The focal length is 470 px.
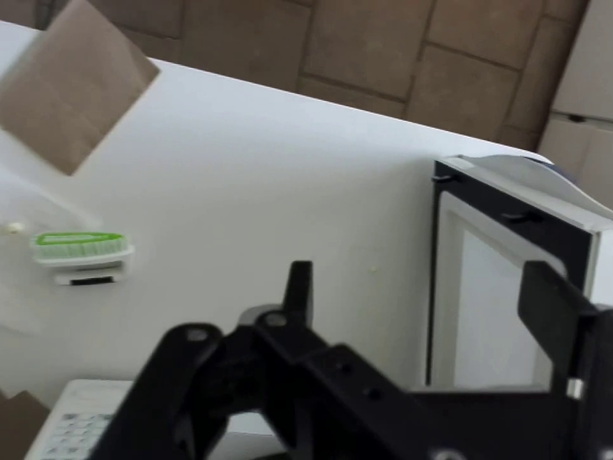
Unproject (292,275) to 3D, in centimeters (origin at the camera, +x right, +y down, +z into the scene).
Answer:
(-0.4, 1.4, 14.8)

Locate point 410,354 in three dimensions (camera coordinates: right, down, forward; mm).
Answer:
(157, 187, 698)

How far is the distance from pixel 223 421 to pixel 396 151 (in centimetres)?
51.4

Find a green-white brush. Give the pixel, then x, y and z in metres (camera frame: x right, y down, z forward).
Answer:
(80, 250), at (-0.260, 0.024, 0.554)

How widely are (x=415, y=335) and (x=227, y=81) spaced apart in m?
0.44

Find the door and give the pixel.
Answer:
[501,299]

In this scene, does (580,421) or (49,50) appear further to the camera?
(49,50)

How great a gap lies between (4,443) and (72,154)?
372 mm

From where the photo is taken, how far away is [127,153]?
0.56m

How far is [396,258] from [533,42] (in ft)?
3.28

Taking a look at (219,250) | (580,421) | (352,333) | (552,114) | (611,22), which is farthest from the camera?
(552,114)

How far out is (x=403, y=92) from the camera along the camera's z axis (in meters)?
1.27

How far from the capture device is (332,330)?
67.0cm

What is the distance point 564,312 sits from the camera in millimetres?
130

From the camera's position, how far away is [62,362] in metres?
0.64

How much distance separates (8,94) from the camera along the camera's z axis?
1.701 feet

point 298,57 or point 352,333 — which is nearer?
point 352,333

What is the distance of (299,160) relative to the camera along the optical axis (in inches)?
22.89

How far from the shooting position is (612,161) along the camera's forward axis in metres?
1.06
